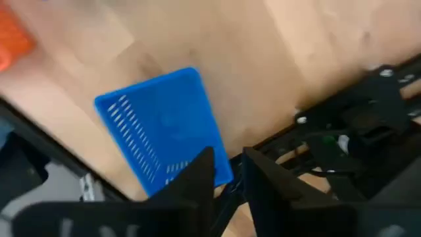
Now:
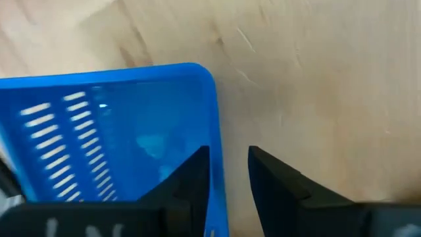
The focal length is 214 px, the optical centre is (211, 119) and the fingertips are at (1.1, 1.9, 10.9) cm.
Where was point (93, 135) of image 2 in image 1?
[137, 121]
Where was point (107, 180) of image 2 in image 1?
[149, 146]
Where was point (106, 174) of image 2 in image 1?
[148, 143]
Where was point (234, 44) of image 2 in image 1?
[201, 50]
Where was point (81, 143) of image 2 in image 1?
[134, 127]
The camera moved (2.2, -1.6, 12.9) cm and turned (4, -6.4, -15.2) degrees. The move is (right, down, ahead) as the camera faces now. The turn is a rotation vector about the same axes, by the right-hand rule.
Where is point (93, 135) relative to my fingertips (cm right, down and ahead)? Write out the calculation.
Same point in image 1: (137, 121)
Lens distortion: small
Corrected for the turn = (137, 121) rotated by (-4, 6.4, 15.2) degrees = (163, 120)
Shift in x = 163 − 93 = 70 px
Pixels from centre = 163 − 211 = -48 px
Depth = (focal length × move right − pixels from centre × move ahead) / shift = (214 × 2.2 − (-48) × 12.9) / 70 = (470.8 − (-619.2)) / 70 = 1090 / 70 = 15.6 cm
Right of the camera = (x − centre x) × depth / focal length = (93 − 211) × 15.6 / 214 = -8.6 cm
Down from the camera = (y − centre y) × depth / focal length = (135 − 119) × 15.6 / 214 = 1.2 cm
From the fingertips = (right, down, depth) − fingertips = (-8.6, 1.2, 15.6) − (1.1, 1.9, 10.9) = (-9.7, -0.7, 4.7) cm
Between the fingers? no
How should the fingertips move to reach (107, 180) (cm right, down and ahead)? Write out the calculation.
Same point in image 1: (149, 146)
Lens distortion: small
Corrected for the turn = (149, 146) rotated by (-4, 6.4, 15.2) degrees = (167, 146)
Shift in x = 167 − 107 = 60 px
Pixels from centre = 167 − 211 = -44 px
Depth = (focal length × move right − pixels from centre × move ahead) / shift = (214 × 2.2 − (-44) × 12.9) / 60 = (470.8 − (-567.6)) / 60 = 1038.4 / 60 = 17.3 cm
Right of the camera = (x − centre x) × depth / focal length = (107 − 211) × 17.3 / 214 = -8.4 cm
Down from the camera = (y − centre y) × depth / focal length = (180 − 119) × 17.3 / 214 = 4.9 cm
From the fingertips = (right, down, depth) − fingertips = (-8.4, 4.9, 17.3) − (1.1, 1.9, 10.9) = (-9.5, 3.0, 6.4) cm
Between the fingers? no
